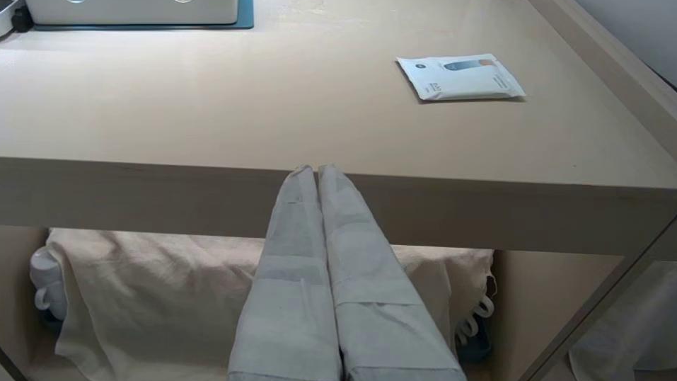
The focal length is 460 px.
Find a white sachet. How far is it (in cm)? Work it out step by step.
Position in the image: (472, 76)
Edge pixels: (409, 78), (512, 75)
Span in pixels = √((512 - 409)² + (78 - 75)²) = 103 px
True span ≈ 12.1 cm
Depth = focal length × true span / span in pixels = 460 × 12.1 / 103 = 54.0 cm
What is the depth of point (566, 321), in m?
0.594
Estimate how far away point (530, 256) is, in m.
0.680
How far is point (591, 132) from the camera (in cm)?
47.0
